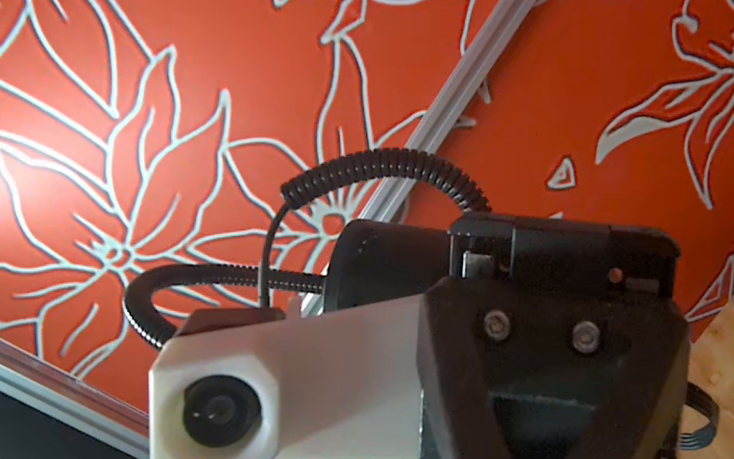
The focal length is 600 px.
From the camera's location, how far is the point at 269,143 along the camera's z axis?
0.702 m

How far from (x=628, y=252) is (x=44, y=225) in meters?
0.719

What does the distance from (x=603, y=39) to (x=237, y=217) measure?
0.463m

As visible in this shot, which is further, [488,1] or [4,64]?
[4,64]

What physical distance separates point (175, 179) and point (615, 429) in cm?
66.9

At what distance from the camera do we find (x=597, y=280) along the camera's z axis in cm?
15.3

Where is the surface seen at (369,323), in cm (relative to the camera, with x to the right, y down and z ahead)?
(0.2, 2.5, 18.0)

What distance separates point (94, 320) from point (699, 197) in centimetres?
74.3

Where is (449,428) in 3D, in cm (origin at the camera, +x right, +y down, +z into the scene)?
(1.6, 3.4, 11.0)

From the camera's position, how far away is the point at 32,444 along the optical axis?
89.4 centimetres

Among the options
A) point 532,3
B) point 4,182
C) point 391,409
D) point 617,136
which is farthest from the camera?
point 4,182

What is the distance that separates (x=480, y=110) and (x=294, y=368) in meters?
0.557

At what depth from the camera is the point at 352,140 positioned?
69.7cm

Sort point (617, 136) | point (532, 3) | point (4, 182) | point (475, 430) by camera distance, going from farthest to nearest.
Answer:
1. point (4, 182)
2. point (617, 136)
3. point (532, 3)
4. point (475, 430)

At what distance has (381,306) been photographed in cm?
18.3

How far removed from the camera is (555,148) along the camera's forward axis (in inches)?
27.26

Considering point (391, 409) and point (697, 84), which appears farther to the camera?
point (697, 84)

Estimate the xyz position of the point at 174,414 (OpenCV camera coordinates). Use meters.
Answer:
(-0.047, 0.044, 0.169)

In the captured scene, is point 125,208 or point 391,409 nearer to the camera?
point 391,409

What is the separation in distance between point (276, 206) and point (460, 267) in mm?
564

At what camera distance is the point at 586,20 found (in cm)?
64.6

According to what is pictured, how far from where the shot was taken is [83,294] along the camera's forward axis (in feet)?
2.510

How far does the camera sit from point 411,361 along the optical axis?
0.580 ft
